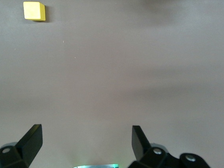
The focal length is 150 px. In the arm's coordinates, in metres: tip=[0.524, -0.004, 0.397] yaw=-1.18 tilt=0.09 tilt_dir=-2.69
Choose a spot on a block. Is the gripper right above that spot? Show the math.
Block: pixel (34, 11)
Going straight down, the gripper lands at: (94, 68)
Gap right in the picture: about -0.175 m
Gap up in the picture: about 0.187 m
Picture right, in the arm's axes = (cos(yaw), sin(yaw)) = (cos(-1.18), sin(-1.18)) = (0.381, -0.925)
Picture up, in the arm's axes = (-sin(yaw), cos(yaw)) = (0.925, 0.381)
Move = gap right * picture right + gap up * picture up = -0.175 * (0.381, -0.925) + 0.187 * (0.925, 0.381) = (0.106, 0.233) m
New position = tip + move = (0.524, -0.004) + (0.106, 0.233) = (0.630, 0.229) m
Length of the move = sqrt(0.106^2 + 0.233^2) = 0.256 m
Lined up (within 0.02 m)? 0.256 >= 0.02, so no
